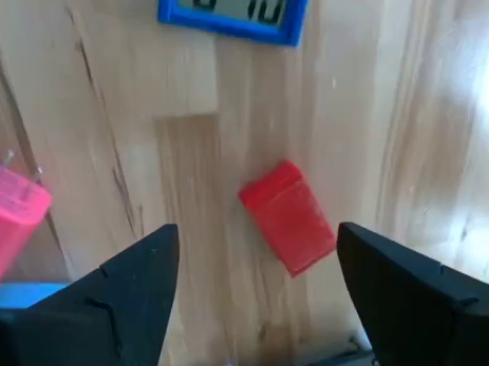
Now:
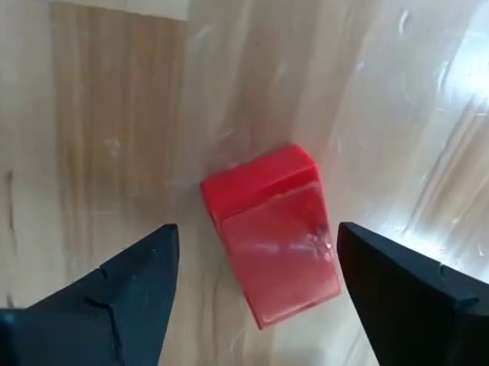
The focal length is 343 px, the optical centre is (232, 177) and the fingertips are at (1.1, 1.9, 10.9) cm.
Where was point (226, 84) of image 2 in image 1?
[243, 138]
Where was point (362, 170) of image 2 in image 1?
[335, 167]
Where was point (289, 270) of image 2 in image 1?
[300, 235]
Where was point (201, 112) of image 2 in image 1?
[232, 155]
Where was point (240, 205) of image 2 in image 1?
[263, 198]
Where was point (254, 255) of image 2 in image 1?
[277, 229]
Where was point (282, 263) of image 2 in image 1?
[295, 231]
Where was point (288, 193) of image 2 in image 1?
[289, 188]
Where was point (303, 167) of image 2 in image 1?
[293, 172]
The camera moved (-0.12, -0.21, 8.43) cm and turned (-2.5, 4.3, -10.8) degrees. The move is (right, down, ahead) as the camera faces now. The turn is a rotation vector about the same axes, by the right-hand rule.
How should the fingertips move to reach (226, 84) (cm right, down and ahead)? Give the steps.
Match in image 1: (243, 138)
Lens distortion: small
With the camera's turn undone = (243, 138) rotated by (2.5, -4.3, 10.8) degrees = (226, 123)
Parallax in y = 123 − 84 = 39 px
Pixels from centre = 123 − 177 = -54 px
Depth = (focal length × move down − pixels from centre × move ahead) / parallax = (343 × (-0.21) − (-54) × 8.43) / 39 = (-72.03 − (-455.22)) / 39 = 383.19 / 39 = 9.8 cm
Right of the camera = (x − centre x) × depth / focal length = (226 − 232) × 9.8 / 343 = -0.2 cm
Down from the camera = (y − centre y) × depth / focal length = (84 − 177) × 9.8 / 343 = -2.7 cm
Offset = (right, down, depth) − fingertips = (-0.2, -2.7, 9.8) − (1.1, 1.9, 10.9) = (-1.3, -4.6, -1.1) cm
Would closing now pinch that exact spot? no
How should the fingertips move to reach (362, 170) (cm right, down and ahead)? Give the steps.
Match in image 1: (335, 167)
Lens distortion: small
With the camera's turn undone = (335, 167) rotated by (2.5, -4.3, 10.8) degrees = (309, 169)
Parallax in x = 309 − 362 = -53 px
Pixels from centre = 309 − 232 = 77 px
Depth = (focal length × move right − pixels from centre × move ahead) / parallax = (343 × (-0.12) − 77 × 8.43) / (-53) = (-41.16 − 649.11) / (-53) = -690.27 / (-53) = 13.0 cm
Right of the camera = (x − centre x) × depth / focal length = (362 − 232) × 13.0 / 343 = 4.9 cm
Down from the camera = (y − centre y) × depth / focal length = (170 − 177) × 13.0 / 343 = -0.3 cm
Offset = (right, down, depth) − fingertips = (4.9, -0.3, 13.0) − (1.1, 1.9, 10.9) = (3.8, -2.2, 2.1) cm
Would closing now pinch that exact spot? no
